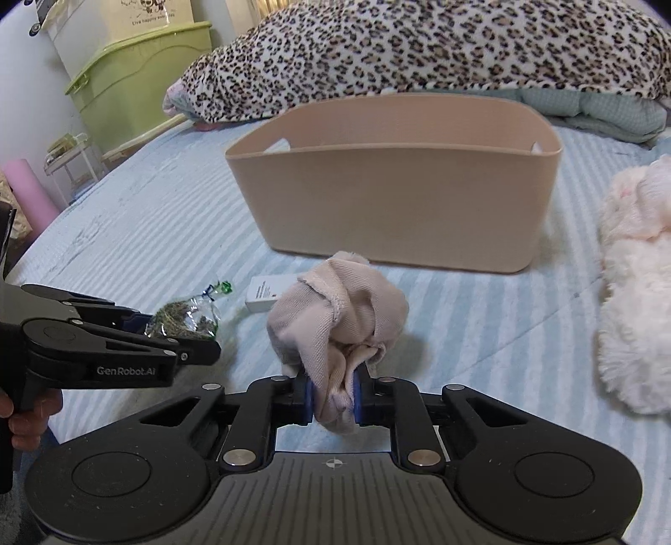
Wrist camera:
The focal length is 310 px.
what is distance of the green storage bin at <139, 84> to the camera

Approximately 847 mm

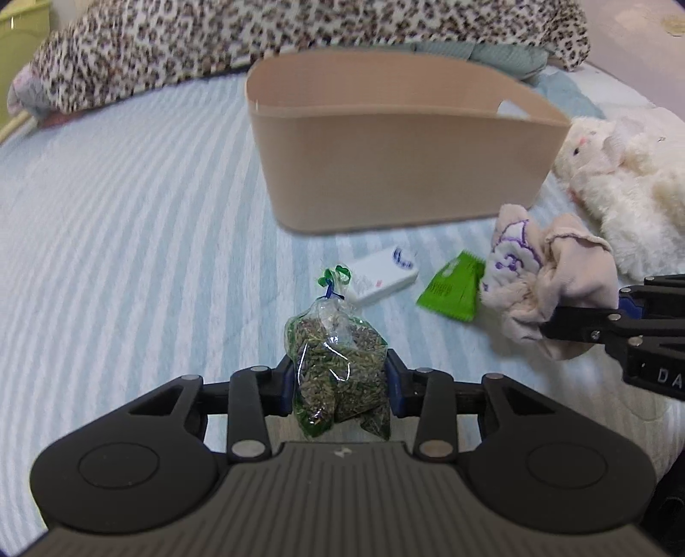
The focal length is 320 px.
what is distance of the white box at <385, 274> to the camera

Approximately 226 mm

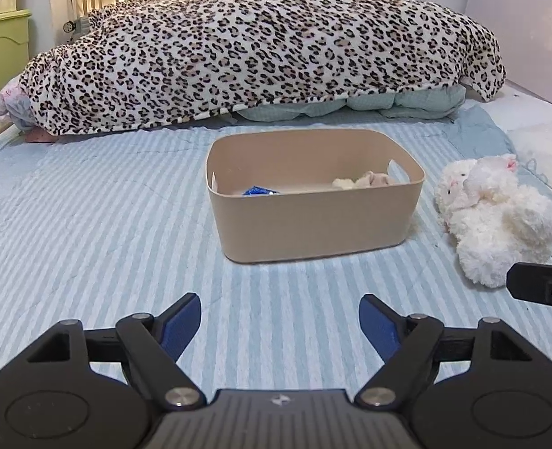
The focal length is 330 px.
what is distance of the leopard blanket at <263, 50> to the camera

Approximately 722 mm

